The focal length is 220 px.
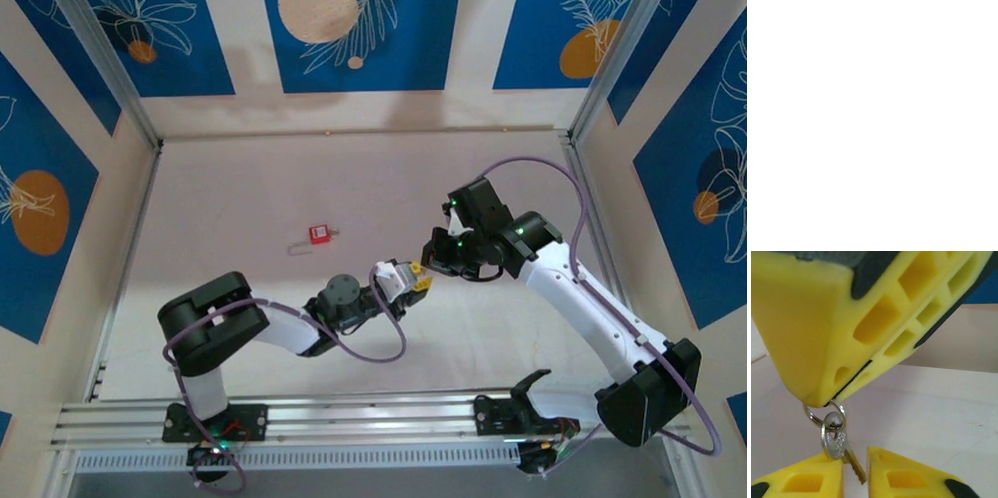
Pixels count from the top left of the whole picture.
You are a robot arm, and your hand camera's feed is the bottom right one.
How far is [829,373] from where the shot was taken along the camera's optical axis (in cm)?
4.6

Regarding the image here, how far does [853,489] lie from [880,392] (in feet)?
0.700

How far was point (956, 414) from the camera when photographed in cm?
36.5

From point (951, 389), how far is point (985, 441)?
137 mm

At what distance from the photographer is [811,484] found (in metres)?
0.070

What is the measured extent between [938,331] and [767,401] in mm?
421

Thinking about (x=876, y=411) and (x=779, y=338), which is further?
(x=876, y=411)

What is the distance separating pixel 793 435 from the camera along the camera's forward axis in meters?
0.340

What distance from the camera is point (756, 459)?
29.8cm

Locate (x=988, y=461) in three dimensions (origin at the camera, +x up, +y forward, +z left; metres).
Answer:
(-0.105, 0.281, -0.137)

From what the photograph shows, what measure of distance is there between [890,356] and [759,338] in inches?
28.36

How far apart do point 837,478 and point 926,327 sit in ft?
0.166

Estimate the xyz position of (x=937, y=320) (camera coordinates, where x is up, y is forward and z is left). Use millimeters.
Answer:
(15, 64, -17)

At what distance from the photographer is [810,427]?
1.171ft

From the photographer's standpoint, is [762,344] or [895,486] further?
[762,344]

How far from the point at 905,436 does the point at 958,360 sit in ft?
1.023

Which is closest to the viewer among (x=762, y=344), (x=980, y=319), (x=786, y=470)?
(x=786, y=470)

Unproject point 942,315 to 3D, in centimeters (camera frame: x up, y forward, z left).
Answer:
(1.7, 6.4, -1.9)

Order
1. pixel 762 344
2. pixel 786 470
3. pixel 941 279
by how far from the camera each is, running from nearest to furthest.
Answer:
pixel 941 279
pixel 786 470
pixel 762 344

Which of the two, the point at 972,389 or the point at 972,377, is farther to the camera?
the point at 972,377

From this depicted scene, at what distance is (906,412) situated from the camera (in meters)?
0.378

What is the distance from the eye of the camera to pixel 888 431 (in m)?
0.337

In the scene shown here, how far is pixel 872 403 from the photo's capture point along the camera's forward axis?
407mm
